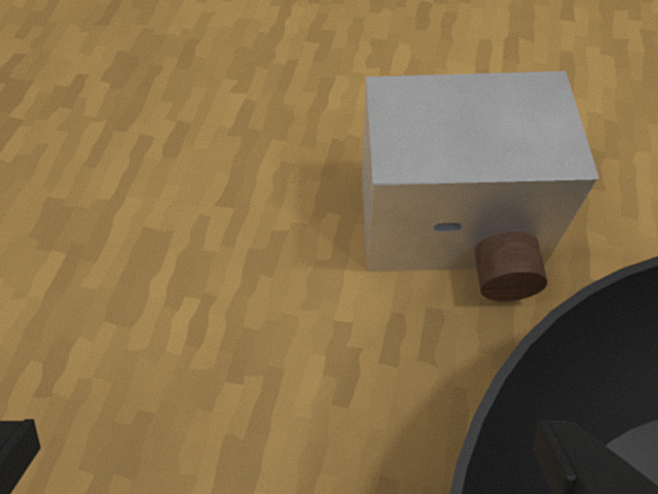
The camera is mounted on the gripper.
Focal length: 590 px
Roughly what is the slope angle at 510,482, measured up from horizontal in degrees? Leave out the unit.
47
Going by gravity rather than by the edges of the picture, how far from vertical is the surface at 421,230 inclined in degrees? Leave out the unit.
0
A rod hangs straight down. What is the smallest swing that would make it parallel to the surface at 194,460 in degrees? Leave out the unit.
90
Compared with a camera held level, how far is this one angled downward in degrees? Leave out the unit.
59
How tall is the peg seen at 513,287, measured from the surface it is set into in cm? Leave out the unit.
2.0
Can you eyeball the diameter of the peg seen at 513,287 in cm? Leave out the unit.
2.9
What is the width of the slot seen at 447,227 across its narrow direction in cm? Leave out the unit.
0.7
